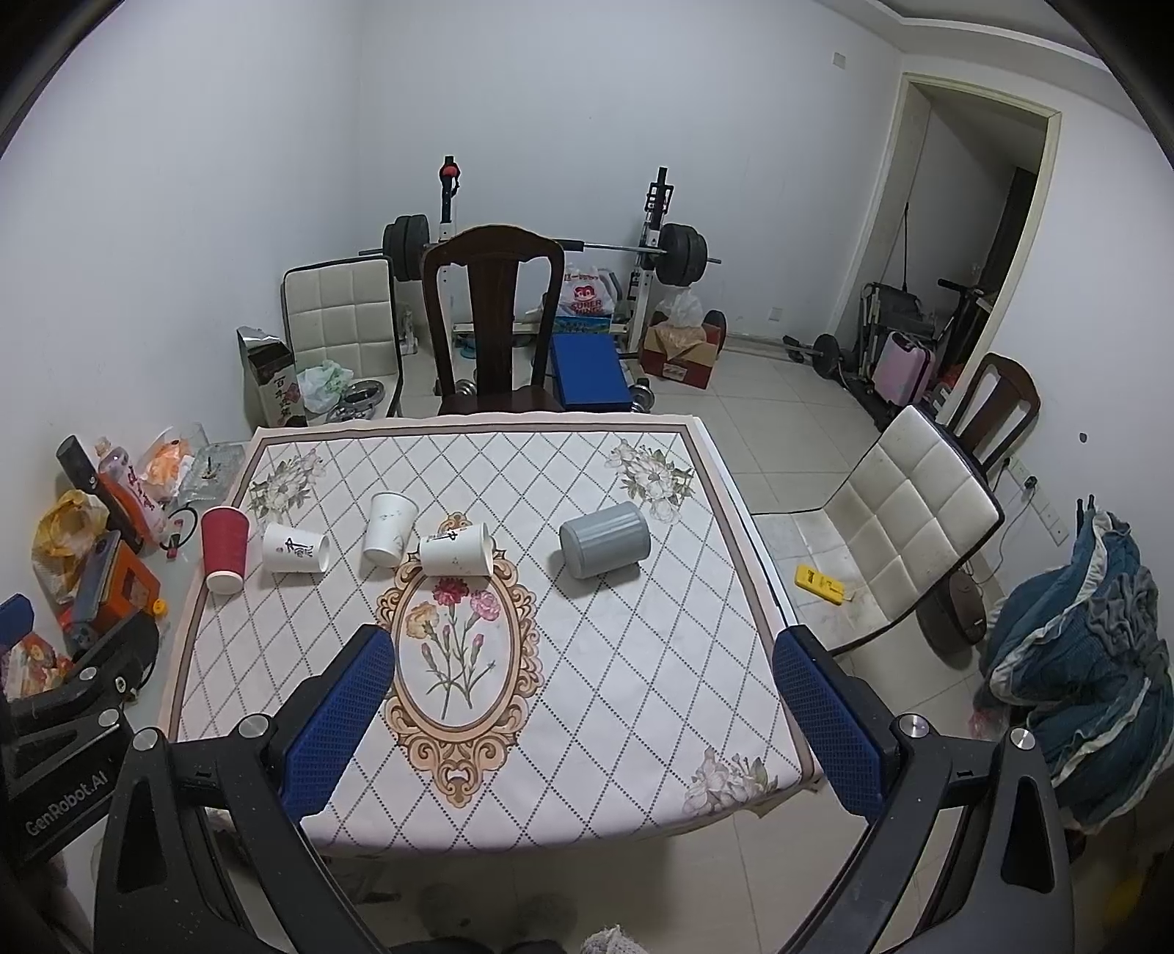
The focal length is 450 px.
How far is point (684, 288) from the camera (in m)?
2.099
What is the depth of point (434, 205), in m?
1.807
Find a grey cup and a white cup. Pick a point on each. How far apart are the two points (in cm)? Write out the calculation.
Grey cup: at (613, 538), depth ≈ 58.6 cm
White cup: at (393, 514), depth ≈ 58.9 cm
Gap across the image ≈ 30.3 cm
Depth gap = 58.9 − 58.6 = 0.3 cm
Straight-line distance = √(gap across the image² + depth gap²) = √(30.3² + 0.3²) = 30.3 cm
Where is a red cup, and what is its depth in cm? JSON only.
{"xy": [226, 525], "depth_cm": 51.9}
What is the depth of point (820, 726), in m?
0.081
